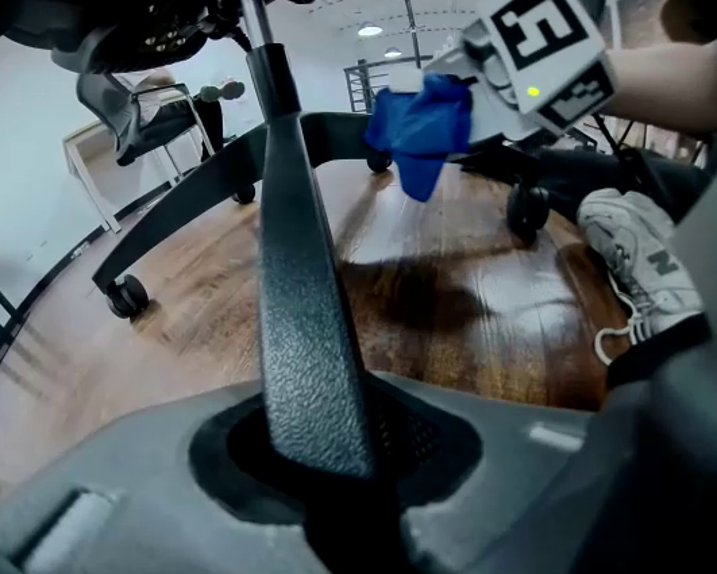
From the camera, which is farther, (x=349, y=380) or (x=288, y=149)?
(x=288, y=149)

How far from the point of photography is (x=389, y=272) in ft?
0.75

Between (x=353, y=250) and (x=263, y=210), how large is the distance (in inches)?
6.44

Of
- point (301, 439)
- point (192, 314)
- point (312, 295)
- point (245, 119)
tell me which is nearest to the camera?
point (301, 439)

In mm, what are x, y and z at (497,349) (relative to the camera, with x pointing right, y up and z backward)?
(115, -51, -151)

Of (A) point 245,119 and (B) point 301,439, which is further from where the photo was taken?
(A) point 245,119

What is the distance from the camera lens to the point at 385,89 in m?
0.15

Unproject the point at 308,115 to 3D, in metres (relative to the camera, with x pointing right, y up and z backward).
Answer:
(-0.047, 0.175, -0.164)

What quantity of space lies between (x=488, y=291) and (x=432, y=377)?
10.9cm

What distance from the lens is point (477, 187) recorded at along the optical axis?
14.48 inches

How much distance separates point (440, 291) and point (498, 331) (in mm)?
66

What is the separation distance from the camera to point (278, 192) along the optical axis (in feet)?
0.37

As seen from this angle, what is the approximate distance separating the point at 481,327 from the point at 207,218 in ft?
2.11

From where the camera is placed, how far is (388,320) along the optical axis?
184mm

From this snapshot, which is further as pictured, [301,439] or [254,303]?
[254,303]

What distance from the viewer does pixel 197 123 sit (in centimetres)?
76.9

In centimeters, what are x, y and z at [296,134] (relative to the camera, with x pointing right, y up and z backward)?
(-4.9, 12.7, -13.8)

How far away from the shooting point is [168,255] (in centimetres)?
34.8

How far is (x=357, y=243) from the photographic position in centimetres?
27.4

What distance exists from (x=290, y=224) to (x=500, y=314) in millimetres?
191

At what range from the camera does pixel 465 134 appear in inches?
5.17

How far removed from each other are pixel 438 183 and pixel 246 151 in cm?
37.6

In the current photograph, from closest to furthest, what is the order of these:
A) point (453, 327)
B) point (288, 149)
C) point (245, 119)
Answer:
point (288, 149) → point (453, 327) → point (245, 119)
